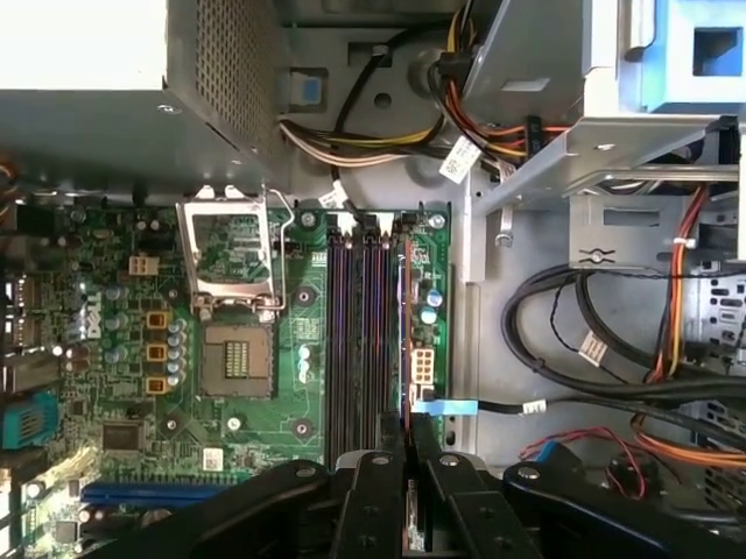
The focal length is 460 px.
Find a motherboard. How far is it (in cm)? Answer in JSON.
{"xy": [167, 395], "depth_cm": 26.3}
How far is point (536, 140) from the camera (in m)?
0.23
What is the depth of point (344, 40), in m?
0.27
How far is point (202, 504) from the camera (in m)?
0.09
